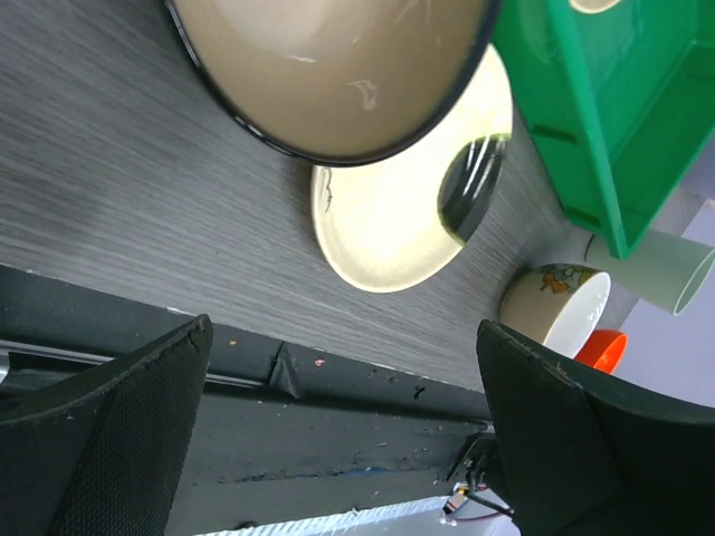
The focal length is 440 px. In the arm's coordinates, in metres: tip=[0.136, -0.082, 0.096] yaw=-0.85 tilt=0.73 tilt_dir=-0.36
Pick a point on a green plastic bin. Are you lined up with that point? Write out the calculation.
Green plastic bin: pixel (615, 84)
Going straight down, the gripper lands at: (234, 231)
Gap right in the image ≈ 0.351 m
Gap up in the image ≈ 0.035 m
Image right, in the arm's axes = (cos(yaw), sin(yaw)) = (cos(-0.85), sin(-0.85)) = (0.660, -0.751)
Image up, in the arm's axes = (-sin(yaw), cos(yaw)) = (0.751, 0.660)
Move = gap right × image right + gap up × image up = 0.351 × (0.660, -0.751) + 0.035 × (0.751, 0.660) = (0.258, -0.241) m
Goal = tip + move = (0.136, -0.082) + (0.258, -0.241) = (0.394, -0.323) m
Length of the move = √(0.258² + (-0.241)²) = 0.353 m
Lined up (within 0.02 m)? 0.353 ≥ 0.02, so no
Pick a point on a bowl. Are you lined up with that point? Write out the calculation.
Bowl: pixel (554, 304)
Going straight down, the gripper lands at: (234, 231)
Gap right in the image ≈ 0.240 m
Gap up in the image ≈ -0.121 m
Image right, in the arm's axes = (cos(yaw), sin(yaw)) = (cos(-0.85), sin(-0.85)) = (0.660, -0.751)
Image up, in the arm's axes = (-sin(yaw), cos(yaw)) = (0.751, 0.660)
Move = gap right × image right + gap up × image up = 0.240 × (0.660, -0.751) + (-0.121) × (0.751, 0.660) = (0.068, -0.260) m
Goal = tip + move = (0.136, -0.082) + (0.068, -0.260) = (0.204, -0.342) m
Length of the move = √(0.068² + (-0.260)²) = 0.269 m
Lined up (within 0.02 m)? 0.269 ≥ 0.02, so no
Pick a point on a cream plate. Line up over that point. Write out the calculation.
Cream plate: pixel (393, 218)
Going straight down, the gripper lands at: (234, 231)
Gap right in the image ≈ 0.101 m
Gap up in the image ≈ -0.022 m, after correcting for the viewing angle (in raw pixels, the point is above the landing spot)
Image right, in the arm's axes = (cos(yaw), sin(yaw)) = (cos(-0.85), sin(-0.85)) = (0.660, -0.751)
Image up, in the arm's axes = (-sin(yaw), cos(yaw)) = (0.751, 0.660)
Move = gap right × image right + gap up × image up = 0.101 × (0.660, -0.751) + (-0.022) × (0.751, 0.660) = (0.050, -0.090) m
Goal = tip + move = (0.136, -0.082) + (0.050, -0.090) = (0.186, -0.172) m
Length of the move = √(0.050² + (-0.090)²) = 0.103 m
Lined up to begin with (within 0.02 m)? 0.103 ≥ 0.02, so no
